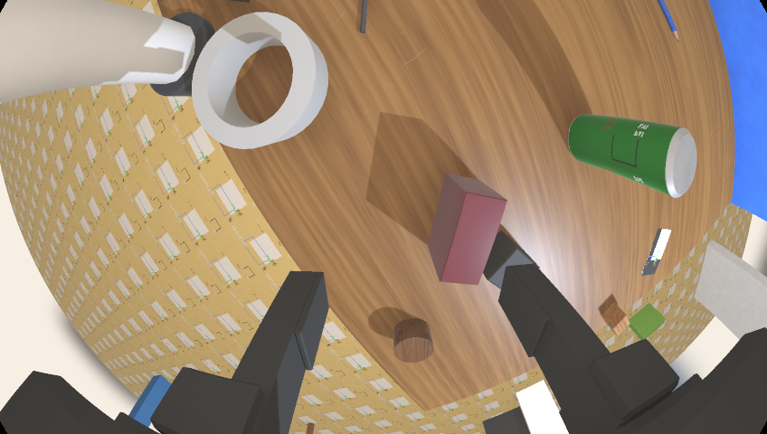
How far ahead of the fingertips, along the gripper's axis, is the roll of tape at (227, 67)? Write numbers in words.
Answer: five inches
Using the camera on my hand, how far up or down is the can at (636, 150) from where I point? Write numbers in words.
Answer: two inches up
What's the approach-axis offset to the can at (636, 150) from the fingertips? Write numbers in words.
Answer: three inches
